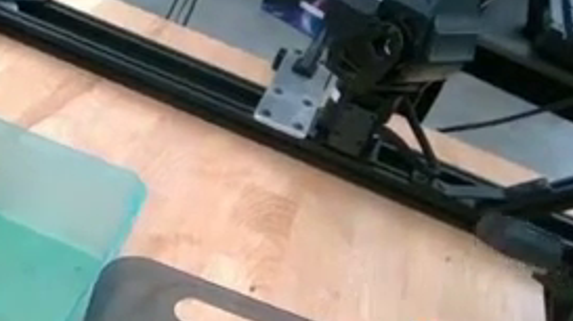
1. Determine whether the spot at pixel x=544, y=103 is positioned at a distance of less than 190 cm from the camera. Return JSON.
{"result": true}
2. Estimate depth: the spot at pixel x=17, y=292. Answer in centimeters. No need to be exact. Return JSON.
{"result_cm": 38}
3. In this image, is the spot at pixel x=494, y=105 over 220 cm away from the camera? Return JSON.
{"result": false}
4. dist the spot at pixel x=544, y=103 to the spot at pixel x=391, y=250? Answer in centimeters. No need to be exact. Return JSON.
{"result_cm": 44}
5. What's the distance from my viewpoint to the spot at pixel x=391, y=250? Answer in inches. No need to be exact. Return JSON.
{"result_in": 22}
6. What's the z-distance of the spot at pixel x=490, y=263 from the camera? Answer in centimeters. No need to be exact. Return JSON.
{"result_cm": 60}
